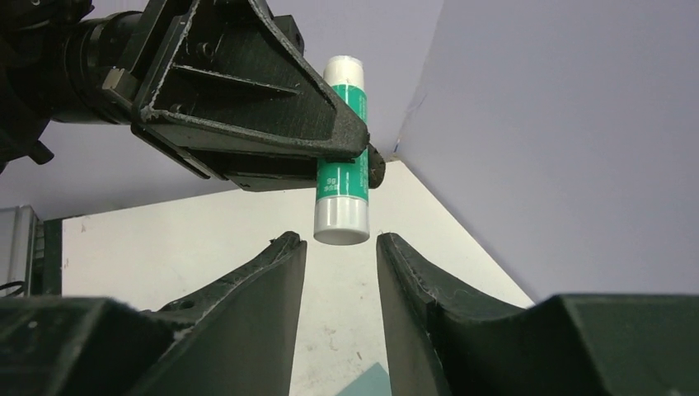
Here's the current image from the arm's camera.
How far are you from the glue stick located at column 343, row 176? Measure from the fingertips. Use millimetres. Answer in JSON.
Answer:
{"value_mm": 36}
